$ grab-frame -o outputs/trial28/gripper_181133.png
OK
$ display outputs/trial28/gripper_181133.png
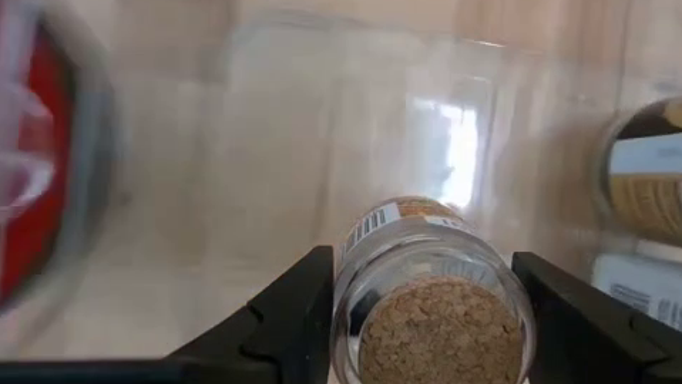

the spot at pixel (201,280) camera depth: 19 cm
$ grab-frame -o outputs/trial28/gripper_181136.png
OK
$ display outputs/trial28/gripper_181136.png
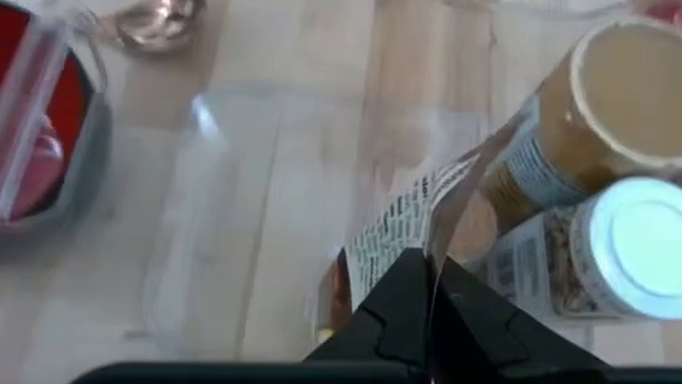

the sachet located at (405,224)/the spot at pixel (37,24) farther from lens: The spot at pixel (37,24)
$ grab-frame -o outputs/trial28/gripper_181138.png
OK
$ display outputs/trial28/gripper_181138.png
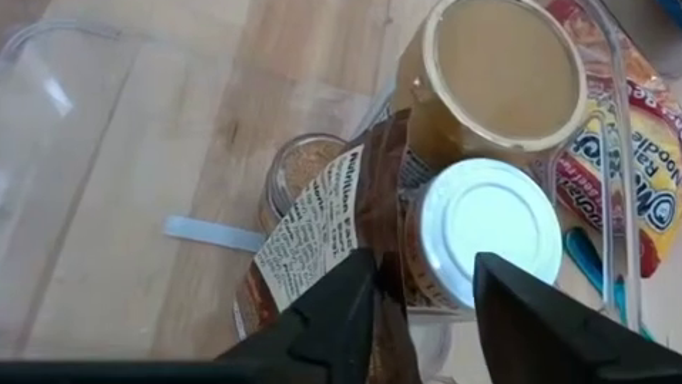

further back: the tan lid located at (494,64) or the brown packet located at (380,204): The tan lid
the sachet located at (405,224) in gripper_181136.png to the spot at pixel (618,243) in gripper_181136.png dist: 7 cm
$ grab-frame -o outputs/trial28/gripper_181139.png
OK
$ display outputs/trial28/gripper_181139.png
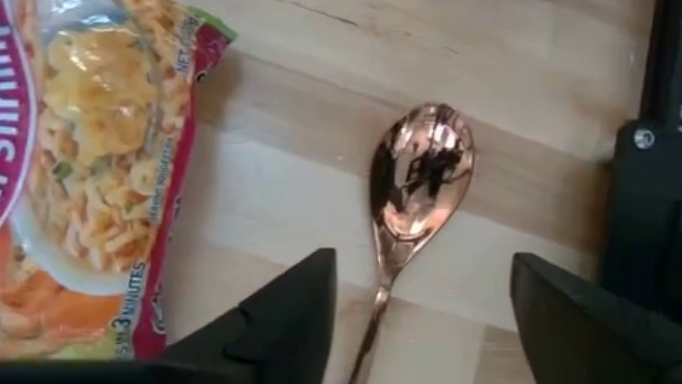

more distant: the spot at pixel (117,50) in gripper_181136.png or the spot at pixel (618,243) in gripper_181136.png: The spot at pixel (117,50) in gripper_181136.png
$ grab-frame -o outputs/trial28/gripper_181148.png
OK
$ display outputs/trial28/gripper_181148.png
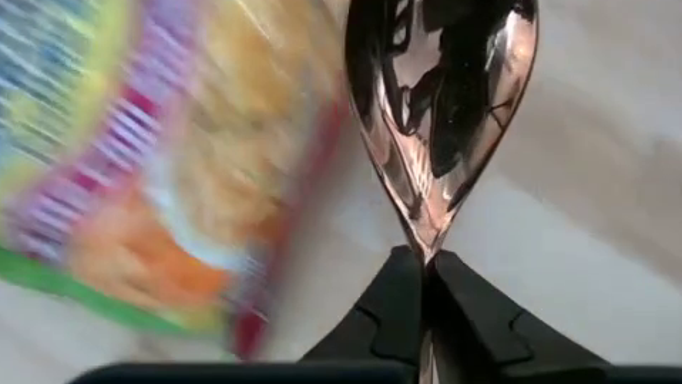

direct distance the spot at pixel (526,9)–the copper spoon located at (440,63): 2 cm
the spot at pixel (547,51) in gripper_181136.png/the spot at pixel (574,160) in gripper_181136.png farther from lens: The spot at pixel (547,51) in gripper_181136.png
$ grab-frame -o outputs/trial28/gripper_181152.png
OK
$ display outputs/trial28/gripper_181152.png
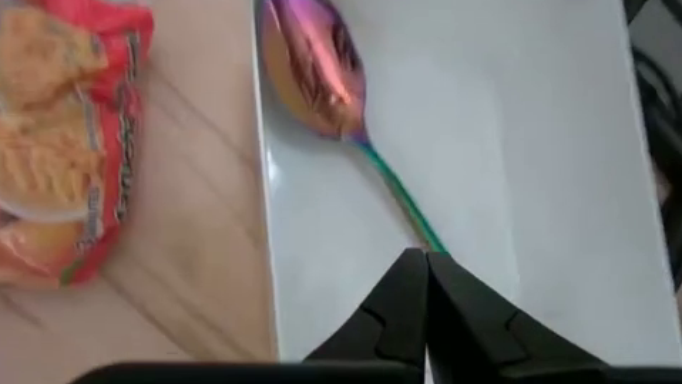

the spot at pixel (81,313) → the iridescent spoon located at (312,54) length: 13 cm
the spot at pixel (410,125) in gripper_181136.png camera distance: 27 cm
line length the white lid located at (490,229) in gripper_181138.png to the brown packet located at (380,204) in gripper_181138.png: 3 cm
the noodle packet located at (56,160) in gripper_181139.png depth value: 14 cm
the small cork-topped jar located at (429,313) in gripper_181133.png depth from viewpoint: 8 cm
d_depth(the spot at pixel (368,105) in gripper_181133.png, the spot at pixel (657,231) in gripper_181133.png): 3 cm
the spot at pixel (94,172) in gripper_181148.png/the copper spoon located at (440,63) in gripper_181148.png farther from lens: The spot at pixel (94,172) in gripper_181148.png
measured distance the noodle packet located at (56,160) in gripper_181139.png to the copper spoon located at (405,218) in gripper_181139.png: 12 cm
